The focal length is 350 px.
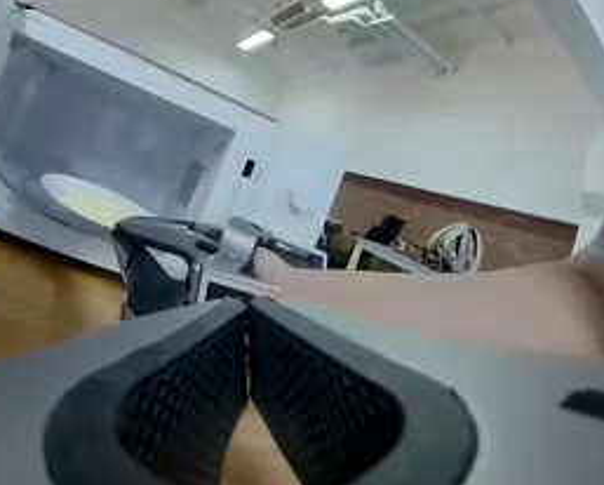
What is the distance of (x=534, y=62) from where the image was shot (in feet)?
9.072

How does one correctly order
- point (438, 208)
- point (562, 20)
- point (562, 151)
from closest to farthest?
point (562, 20), point (562, 151), point (438, 208)

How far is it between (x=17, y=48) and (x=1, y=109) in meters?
0.175

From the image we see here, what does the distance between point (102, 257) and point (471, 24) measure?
392.2 cm

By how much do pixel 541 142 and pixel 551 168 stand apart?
0.241 meters

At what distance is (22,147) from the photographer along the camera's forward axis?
1.520ft

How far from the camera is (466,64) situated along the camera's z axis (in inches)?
131.82

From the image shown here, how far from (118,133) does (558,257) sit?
3093mm

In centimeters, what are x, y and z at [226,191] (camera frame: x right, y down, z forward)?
(-8.7, -5.7, 40.9)

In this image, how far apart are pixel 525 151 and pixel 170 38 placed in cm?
503.8

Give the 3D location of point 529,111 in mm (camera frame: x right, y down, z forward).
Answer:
(2055, -1002, 2804)

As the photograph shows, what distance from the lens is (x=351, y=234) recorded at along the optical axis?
4.175m

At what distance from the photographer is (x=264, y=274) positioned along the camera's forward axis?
0.900ft

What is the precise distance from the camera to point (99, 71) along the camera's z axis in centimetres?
30.5

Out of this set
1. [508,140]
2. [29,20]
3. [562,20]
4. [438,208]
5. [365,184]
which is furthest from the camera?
[365,184]

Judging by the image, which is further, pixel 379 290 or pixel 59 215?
pixel 59 215

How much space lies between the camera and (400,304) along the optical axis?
257 mm

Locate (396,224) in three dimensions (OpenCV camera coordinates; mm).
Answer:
(930, -152, 3598)

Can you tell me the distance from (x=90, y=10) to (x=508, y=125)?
224.54 inches

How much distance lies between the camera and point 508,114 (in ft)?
9.711

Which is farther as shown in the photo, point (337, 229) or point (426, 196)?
point (337, 229)

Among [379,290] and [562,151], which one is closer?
[379,290]

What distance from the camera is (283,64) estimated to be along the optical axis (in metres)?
5.425
